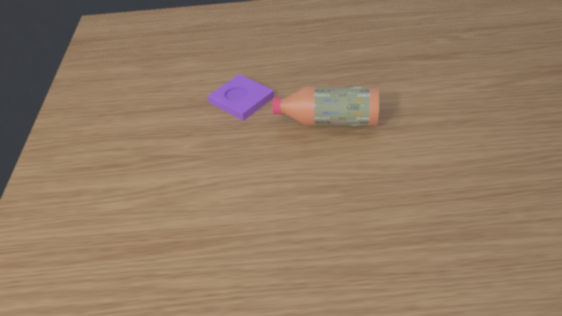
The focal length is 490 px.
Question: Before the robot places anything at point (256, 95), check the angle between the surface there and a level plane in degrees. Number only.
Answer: 1

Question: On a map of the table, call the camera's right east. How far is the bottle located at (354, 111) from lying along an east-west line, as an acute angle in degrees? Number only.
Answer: 5

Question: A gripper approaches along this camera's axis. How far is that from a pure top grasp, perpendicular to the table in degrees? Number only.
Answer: 45

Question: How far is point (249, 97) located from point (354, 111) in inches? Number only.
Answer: 8

